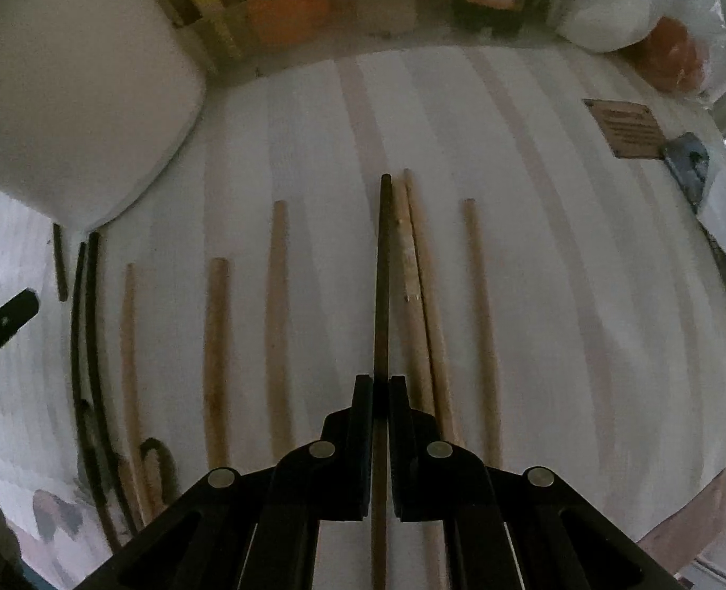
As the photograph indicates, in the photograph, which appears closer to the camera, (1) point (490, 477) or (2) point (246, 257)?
(1) point (490, 477)

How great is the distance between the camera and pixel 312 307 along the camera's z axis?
11.9 centimetres

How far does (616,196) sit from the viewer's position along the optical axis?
113 millimetres

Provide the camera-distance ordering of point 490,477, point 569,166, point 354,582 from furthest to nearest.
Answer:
1. point 569,166
2. point 354,582
3. point 490,477

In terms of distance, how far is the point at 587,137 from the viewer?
0.120 m

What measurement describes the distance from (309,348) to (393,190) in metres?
0.068

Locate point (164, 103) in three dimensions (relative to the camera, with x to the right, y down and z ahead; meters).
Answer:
(-0.109, -0.102, 0.131)

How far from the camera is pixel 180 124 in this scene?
136 mm

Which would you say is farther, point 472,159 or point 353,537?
point 472,159

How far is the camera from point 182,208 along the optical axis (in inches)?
5.21

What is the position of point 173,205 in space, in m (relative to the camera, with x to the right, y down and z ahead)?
(-0.091, -0.043, 0.133)

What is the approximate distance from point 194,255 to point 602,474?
0.195 metres

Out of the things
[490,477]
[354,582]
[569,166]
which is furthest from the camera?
[569,166]

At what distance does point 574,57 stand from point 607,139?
68 mm

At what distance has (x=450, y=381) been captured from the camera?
4.32 inches

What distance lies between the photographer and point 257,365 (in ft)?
0.382

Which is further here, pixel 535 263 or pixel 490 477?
pixel 535 263

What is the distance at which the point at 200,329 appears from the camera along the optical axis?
121 millimetres

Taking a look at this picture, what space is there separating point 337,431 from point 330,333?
0.124 feet

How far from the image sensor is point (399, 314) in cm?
11.9

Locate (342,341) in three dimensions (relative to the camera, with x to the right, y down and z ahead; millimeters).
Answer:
(-7, 16, 115)

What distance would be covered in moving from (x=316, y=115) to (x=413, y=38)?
7.7 centimetres

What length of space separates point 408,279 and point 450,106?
3.33 inches
